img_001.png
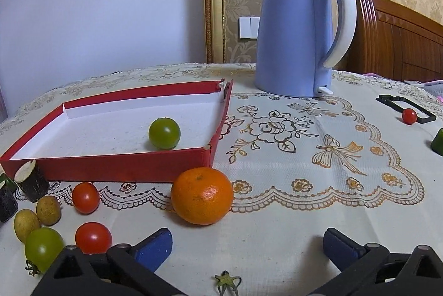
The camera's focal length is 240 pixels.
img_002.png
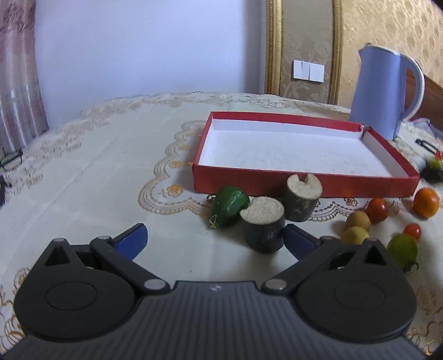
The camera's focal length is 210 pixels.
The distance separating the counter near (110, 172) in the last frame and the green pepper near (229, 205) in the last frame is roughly 18 centimetres.
